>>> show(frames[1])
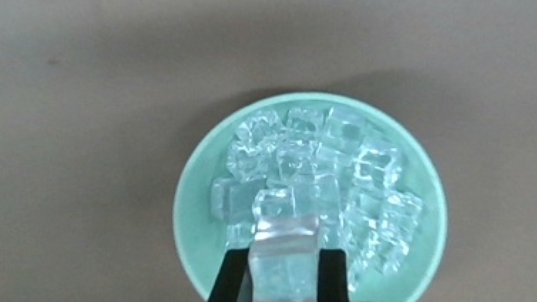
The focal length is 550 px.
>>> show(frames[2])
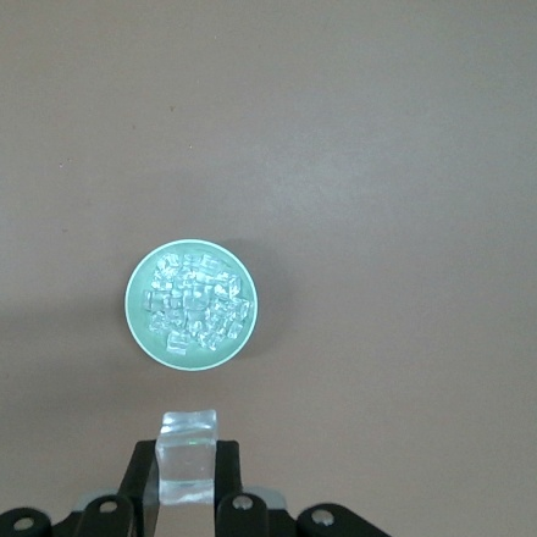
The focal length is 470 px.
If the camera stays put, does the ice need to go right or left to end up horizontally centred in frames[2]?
right
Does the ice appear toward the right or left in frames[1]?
right
